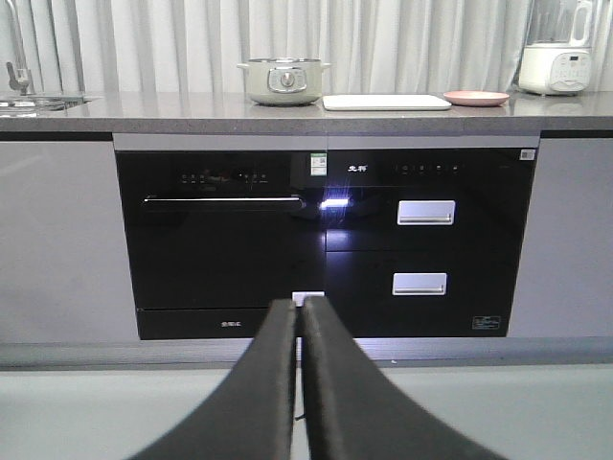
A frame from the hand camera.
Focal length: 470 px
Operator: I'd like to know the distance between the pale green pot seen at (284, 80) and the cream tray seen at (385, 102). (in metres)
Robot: 0.347 m
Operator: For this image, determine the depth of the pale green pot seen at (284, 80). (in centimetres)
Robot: 140.9 cm
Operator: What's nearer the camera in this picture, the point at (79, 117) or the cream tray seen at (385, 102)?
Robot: The point at (79, 117)
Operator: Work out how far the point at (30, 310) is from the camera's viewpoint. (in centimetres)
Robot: 146.6 cm
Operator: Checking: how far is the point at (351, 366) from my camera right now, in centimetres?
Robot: 8.2 cm
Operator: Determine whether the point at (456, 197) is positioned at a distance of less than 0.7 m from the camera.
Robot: No
